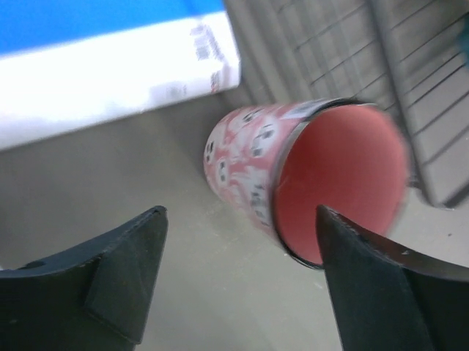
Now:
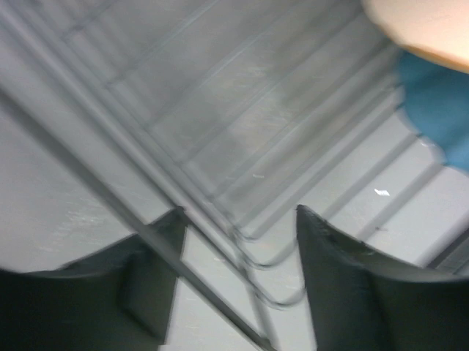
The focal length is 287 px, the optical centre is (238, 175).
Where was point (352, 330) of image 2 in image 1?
on the gripper
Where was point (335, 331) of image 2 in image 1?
on the gripper
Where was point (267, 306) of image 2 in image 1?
hidden
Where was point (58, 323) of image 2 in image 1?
on the gripper
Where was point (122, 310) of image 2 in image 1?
on the gripper
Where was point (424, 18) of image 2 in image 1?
out of view
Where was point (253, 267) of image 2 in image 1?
hidden
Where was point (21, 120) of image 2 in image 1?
hidden
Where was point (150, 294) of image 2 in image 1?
on the gripper
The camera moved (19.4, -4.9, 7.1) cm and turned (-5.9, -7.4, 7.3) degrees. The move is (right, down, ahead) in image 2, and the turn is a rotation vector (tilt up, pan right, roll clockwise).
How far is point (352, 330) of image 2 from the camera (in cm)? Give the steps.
Match in image 1: it moves with the camera, so can't triangulate
Depth by eye ~ 6.8 cm
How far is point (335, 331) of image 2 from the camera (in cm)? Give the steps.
Match in image 1: it moves with the camera, so can't triangulate
Depth by eye ~ 7.8 cm
